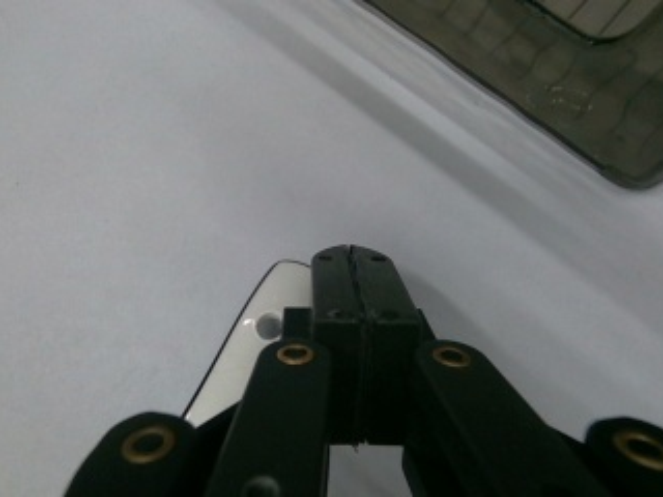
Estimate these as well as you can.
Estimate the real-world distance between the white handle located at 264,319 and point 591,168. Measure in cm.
10.6
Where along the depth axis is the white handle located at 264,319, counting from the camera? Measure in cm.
8.6
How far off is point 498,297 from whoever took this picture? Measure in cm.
12.0
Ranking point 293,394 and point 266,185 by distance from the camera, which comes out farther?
point 266,185
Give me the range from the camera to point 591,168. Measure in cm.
13.3
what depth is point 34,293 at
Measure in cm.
11.3
